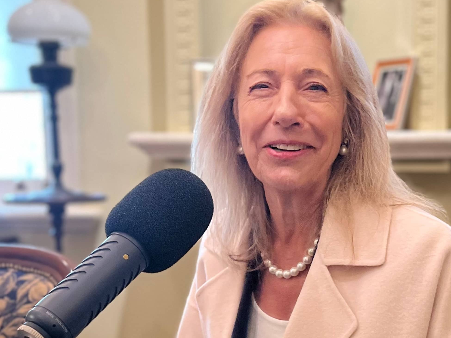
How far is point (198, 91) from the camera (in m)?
2.45
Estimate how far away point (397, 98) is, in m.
2.27
